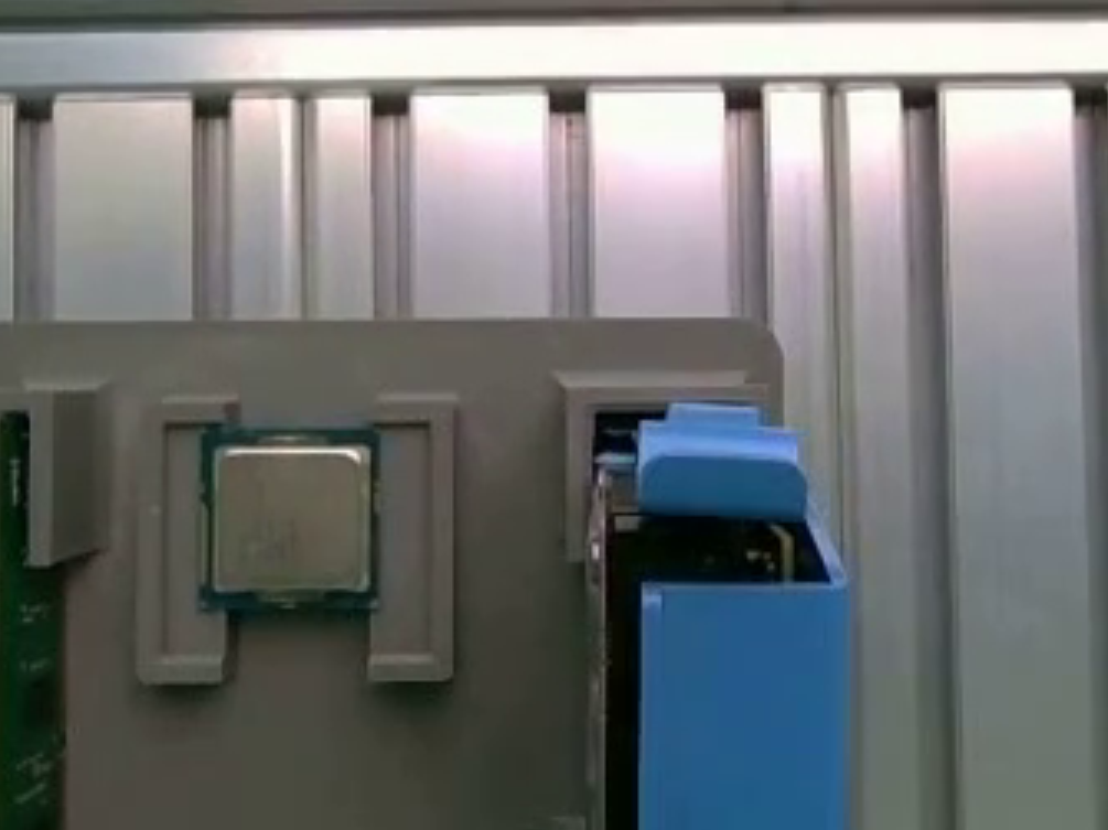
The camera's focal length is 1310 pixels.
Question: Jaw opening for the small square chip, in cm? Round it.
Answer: 3 centimeters wide.

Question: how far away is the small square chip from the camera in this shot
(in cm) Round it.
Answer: Its depth is about 27 centimeters.

